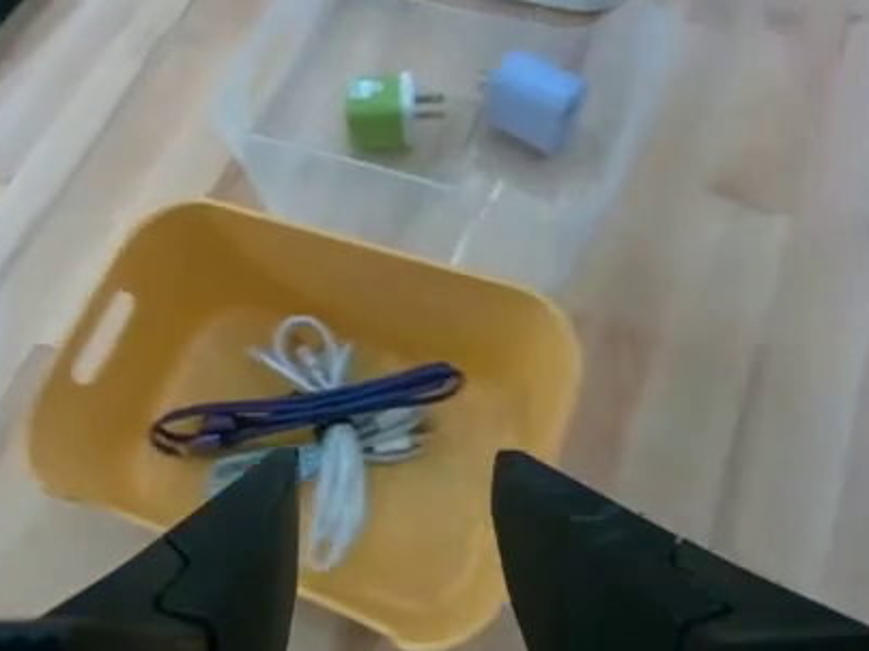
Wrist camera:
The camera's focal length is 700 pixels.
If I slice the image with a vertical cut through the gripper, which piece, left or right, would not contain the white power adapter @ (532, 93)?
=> Left
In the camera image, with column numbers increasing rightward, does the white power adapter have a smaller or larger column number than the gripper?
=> Larger
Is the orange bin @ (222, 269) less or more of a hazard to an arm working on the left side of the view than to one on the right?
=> More
